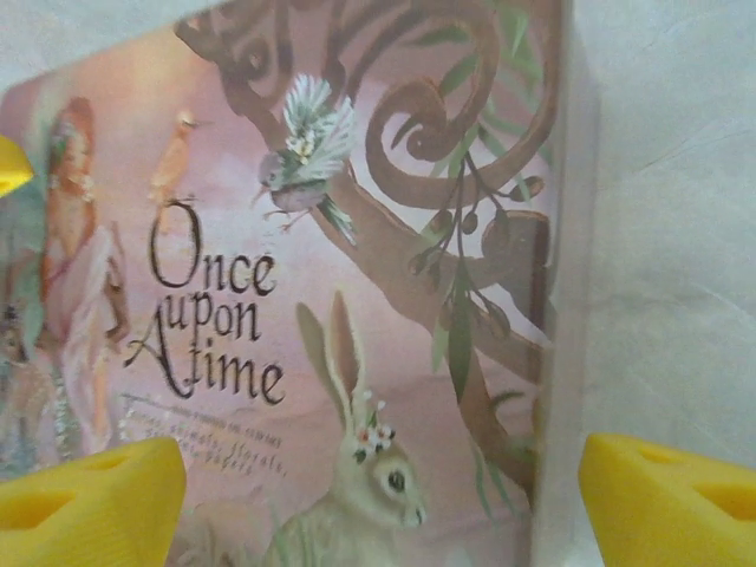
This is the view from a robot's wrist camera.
- State the lateral offset of the lid at (308, 272) with respect to the gripper tips.
- Left: 17 mm.
- After a 70 mm push forward along its pointing axis, is the end effector still shy of the lid at (308, 272)? Return a boolean.
- False
- How far above or below the gripper's pointing line does the lid at (308, 272) sit in the in-hand camera?
- Up: 25 mm.
